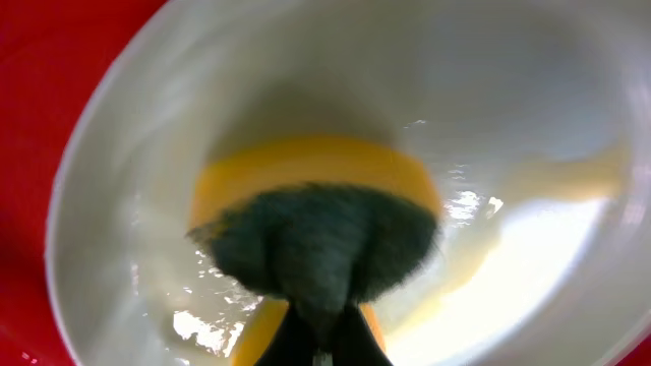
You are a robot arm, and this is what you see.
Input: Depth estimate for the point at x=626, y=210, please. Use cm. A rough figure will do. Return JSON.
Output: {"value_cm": 12}
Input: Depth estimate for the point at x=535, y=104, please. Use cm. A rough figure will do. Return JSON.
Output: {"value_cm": 9}
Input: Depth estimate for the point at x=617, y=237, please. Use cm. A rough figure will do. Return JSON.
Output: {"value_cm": 12}
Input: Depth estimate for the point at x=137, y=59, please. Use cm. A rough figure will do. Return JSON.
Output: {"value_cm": 7}
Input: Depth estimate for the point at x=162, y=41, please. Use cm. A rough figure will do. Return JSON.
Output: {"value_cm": 7}
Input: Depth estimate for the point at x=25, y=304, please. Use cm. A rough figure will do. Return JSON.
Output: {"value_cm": 10}
